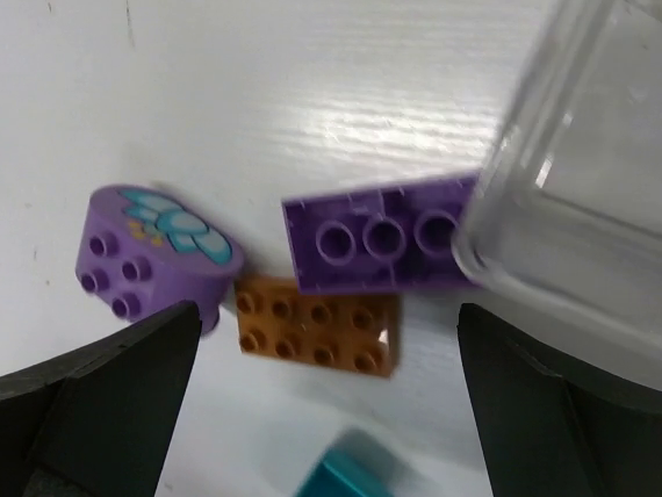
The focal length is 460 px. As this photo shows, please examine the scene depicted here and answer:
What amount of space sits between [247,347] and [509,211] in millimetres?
109

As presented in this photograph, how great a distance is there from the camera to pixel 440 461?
16.7 cm

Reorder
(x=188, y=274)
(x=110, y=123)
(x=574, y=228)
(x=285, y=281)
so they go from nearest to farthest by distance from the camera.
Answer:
(x=574, y=228) → (x=188, y=274) → (x=285, y=281) → (x=110, y=123)

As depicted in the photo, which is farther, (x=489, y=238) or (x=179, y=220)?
(x=179, y=220)

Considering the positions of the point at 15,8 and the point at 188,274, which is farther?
the point at 15,8

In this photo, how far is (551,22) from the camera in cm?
12.1

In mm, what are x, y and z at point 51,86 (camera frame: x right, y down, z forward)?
(-125, -73, 207)

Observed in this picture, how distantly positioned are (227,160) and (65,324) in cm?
14.4

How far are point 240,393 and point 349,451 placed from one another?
0.054m

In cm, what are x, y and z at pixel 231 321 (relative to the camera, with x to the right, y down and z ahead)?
(-4.2, 3.1, 19.4)

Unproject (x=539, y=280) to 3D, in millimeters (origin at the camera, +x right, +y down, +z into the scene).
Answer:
(64, 10, 137)

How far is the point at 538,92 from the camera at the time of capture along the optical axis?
12.6 cm

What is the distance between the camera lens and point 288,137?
0.533 feet

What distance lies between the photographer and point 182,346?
136 millimetres

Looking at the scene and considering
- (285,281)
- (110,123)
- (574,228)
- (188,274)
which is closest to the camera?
(574,228)

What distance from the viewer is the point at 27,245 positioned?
0.243 meters

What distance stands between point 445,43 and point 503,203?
0.166ft

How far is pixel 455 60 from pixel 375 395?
11.9cm

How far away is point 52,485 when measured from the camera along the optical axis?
0.077 m

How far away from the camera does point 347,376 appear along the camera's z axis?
175mm

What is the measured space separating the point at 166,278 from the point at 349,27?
0.101 metres

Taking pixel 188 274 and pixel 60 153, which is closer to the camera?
pixel 188 274

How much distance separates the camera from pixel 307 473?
7.72 inches
